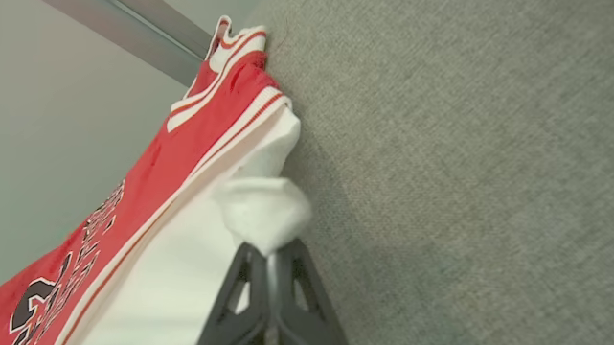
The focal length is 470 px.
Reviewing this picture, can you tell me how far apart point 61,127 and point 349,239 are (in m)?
0.538

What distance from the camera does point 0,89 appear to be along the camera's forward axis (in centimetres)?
52.0

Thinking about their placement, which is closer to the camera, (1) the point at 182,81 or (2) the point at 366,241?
(2) the point at 366,241

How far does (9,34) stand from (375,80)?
48.9 cm

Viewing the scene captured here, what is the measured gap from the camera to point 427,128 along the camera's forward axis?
0.148m

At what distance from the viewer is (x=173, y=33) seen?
1.847 ft

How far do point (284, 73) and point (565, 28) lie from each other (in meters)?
0.112

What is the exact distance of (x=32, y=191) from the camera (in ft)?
1.978

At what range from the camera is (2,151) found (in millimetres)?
560

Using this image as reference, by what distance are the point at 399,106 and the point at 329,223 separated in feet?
0.145

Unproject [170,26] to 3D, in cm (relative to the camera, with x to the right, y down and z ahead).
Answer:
(-16.0, -17.2, 55.8)

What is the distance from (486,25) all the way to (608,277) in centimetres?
8.2

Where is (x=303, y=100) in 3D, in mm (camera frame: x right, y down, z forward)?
(-2, -29, 195)

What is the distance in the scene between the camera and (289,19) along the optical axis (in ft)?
0.769

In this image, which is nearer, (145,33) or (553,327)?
(553,327)

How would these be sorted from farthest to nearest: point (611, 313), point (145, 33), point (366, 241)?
point (145, 33), point (366, 241), point (611, 313)

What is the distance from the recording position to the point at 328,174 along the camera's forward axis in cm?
16.8

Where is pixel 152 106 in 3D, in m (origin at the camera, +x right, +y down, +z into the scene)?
(-0.199, -0.086, 0.605)

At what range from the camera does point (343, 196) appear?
6.23 inches

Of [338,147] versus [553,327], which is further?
[338,147]

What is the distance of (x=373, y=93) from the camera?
0.558 feet

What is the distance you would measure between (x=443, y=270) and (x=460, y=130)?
41mm

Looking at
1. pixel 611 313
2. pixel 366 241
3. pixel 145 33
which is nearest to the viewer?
pixel 611 313
